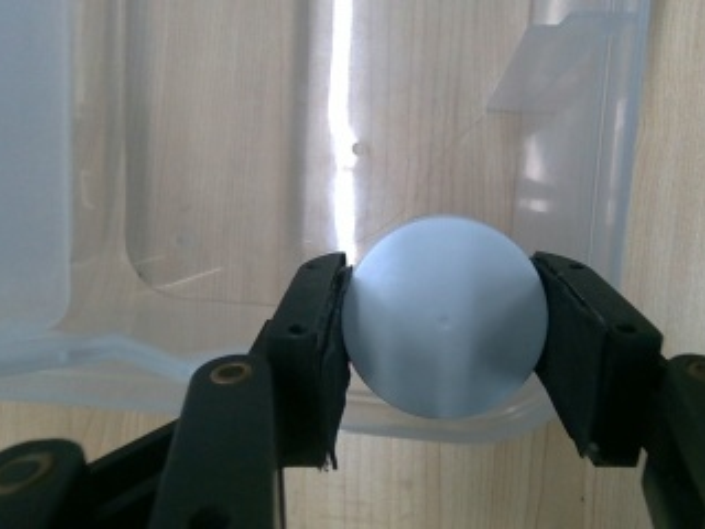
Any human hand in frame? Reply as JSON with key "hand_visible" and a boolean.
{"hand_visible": false}
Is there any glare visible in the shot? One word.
Yes
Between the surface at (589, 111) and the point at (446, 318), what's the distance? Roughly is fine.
~15 cm.
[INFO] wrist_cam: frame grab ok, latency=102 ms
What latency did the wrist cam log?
102 ms
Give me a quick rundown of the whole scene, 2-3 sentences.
A black two-fingered gripper is holding a smooth, round, pale blue-grey object. Below it is a clear plastic container sitting on a light wood-grain surface. A bright streak of reflected light runs down the container.
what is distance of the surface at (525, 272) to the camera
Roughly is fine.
~9 cm.
